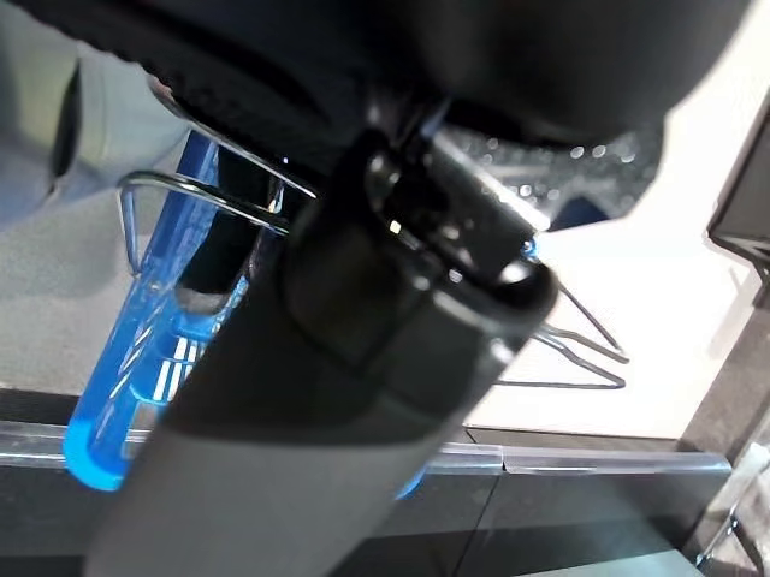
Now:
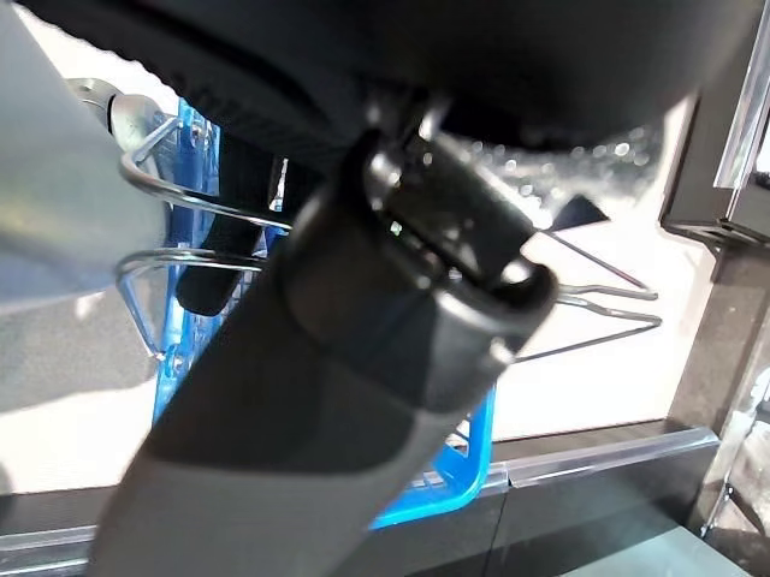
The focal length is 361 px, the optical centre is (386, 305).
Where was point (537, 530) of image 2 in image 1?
[524, 521]
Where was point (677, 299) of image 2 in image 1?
[713, 317]
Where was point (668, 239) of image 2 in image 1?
[714, 252]
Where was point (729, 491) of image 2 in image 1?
[733, 524]
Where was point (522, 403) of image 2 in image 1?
[530, 395]
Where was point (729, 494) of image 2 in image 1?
[733, 527]
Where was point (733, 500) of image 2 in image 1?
[736, 534]
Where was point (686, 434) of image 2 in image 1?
[696, 457]
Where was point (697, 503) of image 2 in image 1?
[696, 529]
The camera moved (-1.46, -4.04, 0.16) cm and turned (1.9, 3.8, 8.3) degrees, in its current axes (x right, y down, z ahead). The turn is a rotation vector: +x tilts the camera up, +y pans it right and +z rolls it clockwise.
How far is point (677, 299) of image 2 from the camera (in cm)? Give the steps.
In image 1: (713, 317)
Lens distortion: small
Without the rotation = (713, 317) rotated by (-1.9, -3.8, -8.3) degrees = (671, 285)
Parallax in y = 285 - 299 = -14 px
Pixels from centre = 285 - 305 = -20 px
Depth = (focal length * move down - pixels from centre * move ahead) / parallax = (361 * (-4.04) - (-20) * 0.16) / (-14) = (-1458.44 - (-3.2)) / (-14) = -1455.24 / (-14) = 103.9 cm
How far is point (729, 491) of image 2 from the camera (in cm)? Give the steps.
In image 1: (733, 524)
Lens distortion: too large to triangulate
Estimated depth ≈ 114.0 cm
